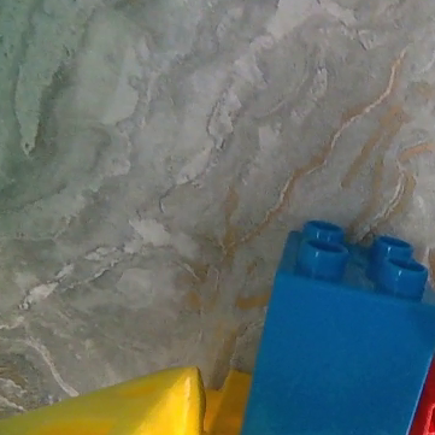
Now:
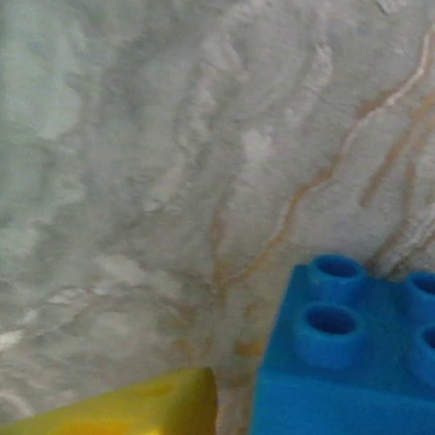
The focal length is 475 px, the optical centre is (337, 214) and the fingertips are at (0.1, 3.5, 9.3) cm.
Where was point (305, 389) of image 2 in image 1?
[311, 286]
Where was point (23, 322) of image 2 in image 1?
[58, 276]
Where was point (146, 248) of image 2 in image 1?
[173, 215]
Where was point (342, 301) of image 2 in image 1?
[331, 241]
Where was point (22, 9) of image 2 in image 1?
[103, 28]
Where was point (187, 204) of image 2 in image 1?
[210, 179]
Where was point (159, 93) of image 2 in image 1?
[199, 94]
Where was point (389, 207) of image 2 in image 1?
[363, 188]
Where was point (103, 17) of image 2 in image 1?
[163, 38]
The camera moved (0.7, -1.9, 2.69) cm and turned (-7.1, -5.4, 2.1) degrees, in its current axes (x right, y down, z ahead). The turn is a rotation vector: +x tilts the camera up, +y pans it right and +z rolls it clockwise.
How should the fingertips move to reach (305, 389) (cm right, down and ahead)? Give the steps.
In image 1: (311, 286)
Lens distortion: small
Corrected for the turn = (311, 286) rotated by (7.1, 5.4, -2.1) degrees = (357, 227)
Parallax in y = 227 - 389 = -162 px
Pixels from centre = 227 - 214 = 13 px
Depth = (focal length * move down - pixels from centre * move ahead) / parallax = (475 * (-1.9) - 13 * 2.69) / (-162) = (-902.5 - 34.97) / (-162) = -937.47 / (-162) = 5.8 cm
Right of the camera = (x - centre x) * depth / focal length = (305 - 337) * 5.8 / 475 = -0.4 cm
Down from the camera = (y - centre y) * depth / focal length = (389 - 214) * 5.8 / 475 = 2.1 cm
From the fingertips = (right, down, depth) - fingertips = (-0.4, 2.1, 5.8) - (0.1, 3.5, 9.3) = (-0.5, -1.4, -3.5) cm
Between the fingers? no
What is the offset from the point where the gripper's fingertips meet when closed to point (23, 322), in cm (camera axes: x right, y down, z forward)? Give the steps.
In image 1: (58, 276)
Lens distortion: small
Corrected for the turn = (58, 276) rotated by (7.1, 5.4, -2.1) degrees = (119, 224)
Parallax in y = 224 - 322 = -98 px
Pixels from centre = 224 - 214 = 10 px
Depth = (focal length * move down - pixels from centre * move ahead) / parallax = (475 * (-1.9) - 10 * 2.69) / (-98) = (-902.5 - 26.9) / (-98) = -929.4 / (-98) = 9.5 cm
Right of the camera = (x - centre x) * depth / focal length = (23 - 337) * 9.5 / 475 = -6.3 cm
Down from the camera = (y - centre y) * depth / focal length = (322 - 214) * 9.5 / 475 = 2.2 cm
From the fingertips = (right, down, depth) - fingertips = (-6.3, 2.2, 9.5) - (0.1, 3.5, 9.3) = (-6.4, -1.3, 0.2) cm
Between the fingers? no
